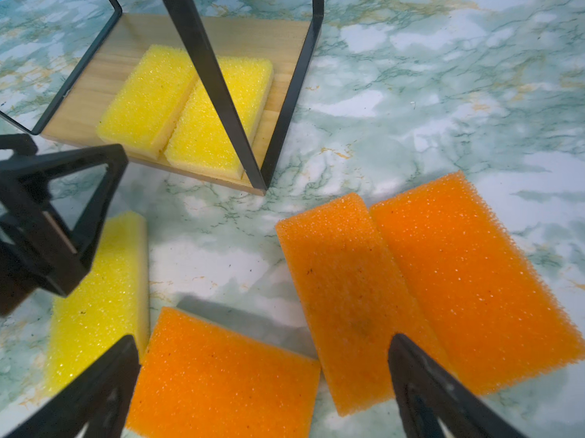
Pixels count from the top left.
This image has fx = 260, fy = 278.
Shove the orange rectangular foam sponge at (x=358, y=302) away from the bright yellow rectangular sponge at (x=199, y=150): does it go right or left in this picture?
right
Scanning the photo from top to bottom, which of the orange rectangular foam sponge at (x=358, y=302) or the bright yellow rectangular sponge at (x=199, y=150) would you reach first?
the bright yellow rectangular sponge
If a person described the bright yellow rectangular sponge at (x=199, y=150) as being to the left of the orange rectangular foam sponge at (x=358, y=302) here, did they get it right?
yes
